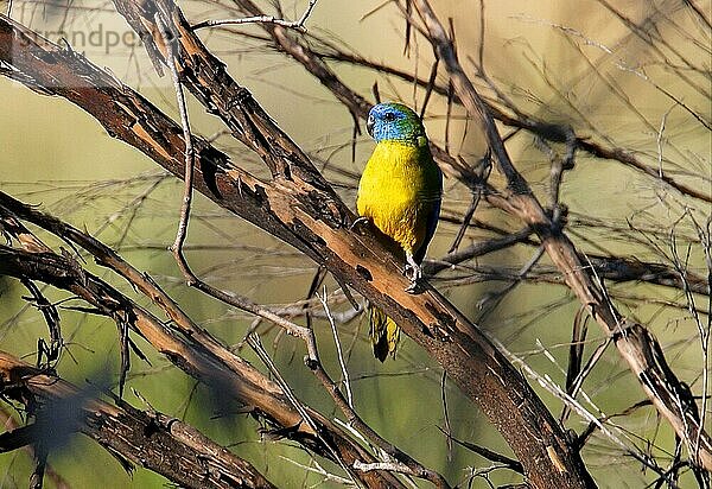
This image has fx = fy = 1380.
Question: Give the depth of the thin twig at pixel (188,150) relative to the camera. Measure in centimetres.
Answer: 98.4

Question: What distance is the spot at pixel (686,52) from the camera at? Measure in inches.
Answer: 51.6

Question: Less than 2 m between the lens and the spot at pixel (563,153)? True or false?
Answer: True

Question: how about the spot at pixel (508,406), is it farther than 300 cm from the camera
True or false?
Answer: False

